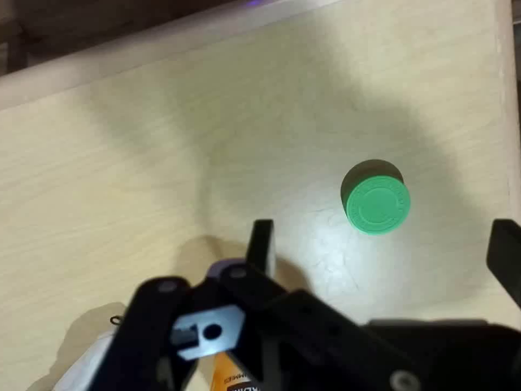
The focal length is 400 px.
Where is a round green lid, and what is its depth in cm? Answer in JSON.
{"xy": [378, 200], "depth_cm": 41.2}
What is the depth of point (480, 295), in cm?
50.3
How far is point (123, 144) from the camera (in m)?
0.38
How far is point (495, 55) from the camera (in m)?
0.39
